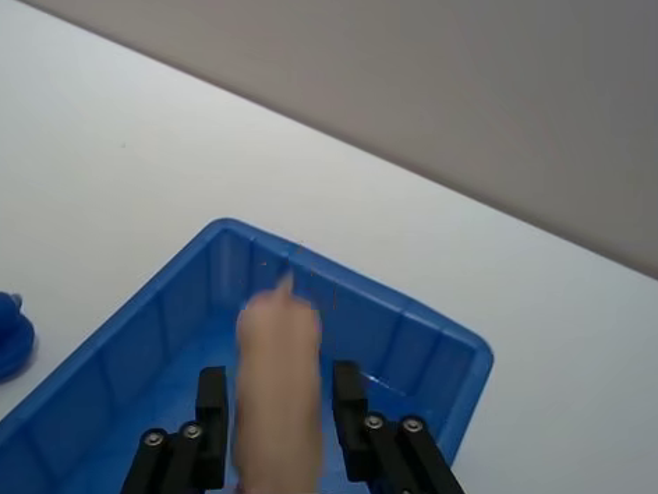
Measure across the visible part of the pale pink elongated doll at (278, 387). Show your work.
Physical size ≈ 2.6 cm
Edges: (236, 387), (319, 387)
Size in the image = 319 - 236 = 83 px
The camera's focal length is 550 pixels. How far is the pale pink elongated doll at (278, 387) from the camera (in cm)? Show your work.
Depth = focal length * physical size / size in the image = 550 * 2.6 / 83 = 17.2 cm
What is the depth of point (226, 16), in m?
0.54
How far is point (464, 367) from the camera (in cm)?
28.8
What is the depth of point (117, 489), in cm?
28.8
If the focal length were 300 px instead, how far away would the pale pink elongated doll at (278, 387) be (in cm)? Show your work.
Depth = focal length * physical size / size in the image = 300 * 2.6 / 83 = 9.4 cm
